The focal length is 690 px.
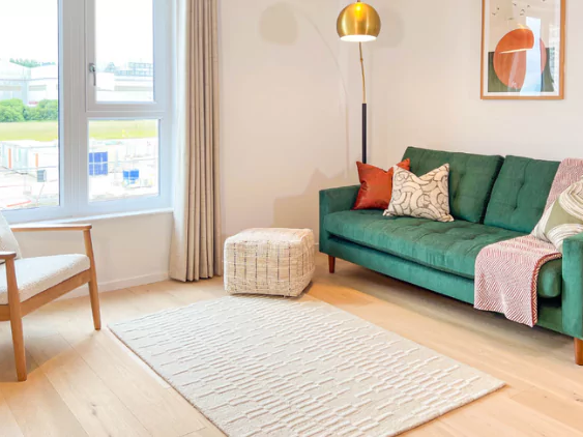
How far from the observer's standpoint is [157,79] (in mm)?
4571

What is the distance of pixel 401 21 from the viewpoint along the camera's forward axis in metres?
5.16

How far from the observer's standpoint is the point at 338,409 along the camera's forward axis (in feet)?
9.00

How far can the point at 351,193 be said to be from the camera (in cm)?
477

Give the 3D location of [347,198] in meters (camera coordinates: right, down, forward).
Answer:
(0.39, -0.14, 4.74)

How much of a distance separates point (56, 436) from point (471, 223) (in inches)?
109

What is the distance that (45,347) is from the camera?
3.43 m

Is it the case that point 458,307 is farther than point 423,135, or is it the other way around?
point 423,135

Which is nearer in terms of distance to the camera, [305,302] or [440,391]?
[440,391]

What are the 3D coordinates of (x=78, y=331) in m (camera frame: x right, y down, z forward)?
(-1.13, 0.60, 3.65)

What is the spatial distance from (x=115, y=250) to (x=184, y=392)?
1.75 m

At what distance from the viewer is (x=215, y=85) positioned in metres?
4.58

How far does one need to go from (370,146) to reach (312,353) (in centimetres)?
265

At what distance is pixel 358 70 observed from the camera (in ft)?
18.0

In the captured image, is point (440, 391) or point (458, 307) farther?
point (458, 307)

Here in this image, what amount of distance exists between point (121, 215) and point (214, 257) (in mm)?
723

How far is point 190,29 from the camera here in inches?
174

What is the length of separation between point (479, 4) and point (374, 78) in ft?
3.63

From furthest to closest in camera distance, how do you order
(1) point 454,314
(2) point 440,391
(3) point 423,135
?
1. (3) point 423,135
2. (1) point 454,314
3. (2) point 440,391

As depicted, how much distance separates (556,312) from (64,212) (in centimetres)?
291

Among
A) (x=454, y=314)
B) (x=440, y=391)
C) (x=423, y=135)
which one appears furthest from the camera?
(x=423, y=135)

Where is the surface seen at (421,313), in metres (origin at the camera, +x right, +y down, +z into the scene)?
(0.76, 0.55, 3.97)

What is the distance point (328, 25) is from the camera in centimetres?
530
